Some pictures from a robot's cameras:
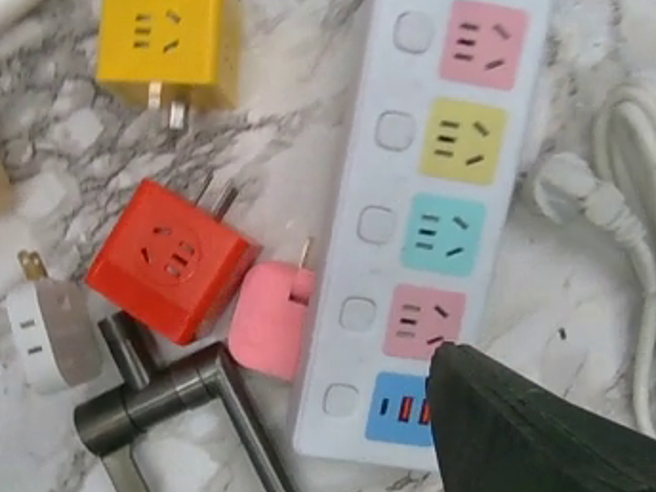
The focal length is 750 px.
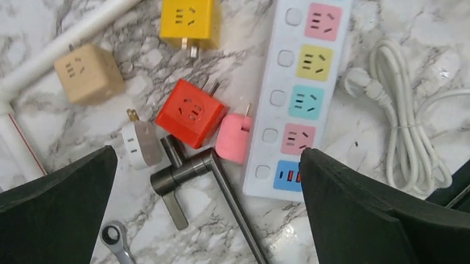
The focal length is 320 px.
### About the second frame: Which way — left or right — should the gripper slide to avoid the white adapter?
right

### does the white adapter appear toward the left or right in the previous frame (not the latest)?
left

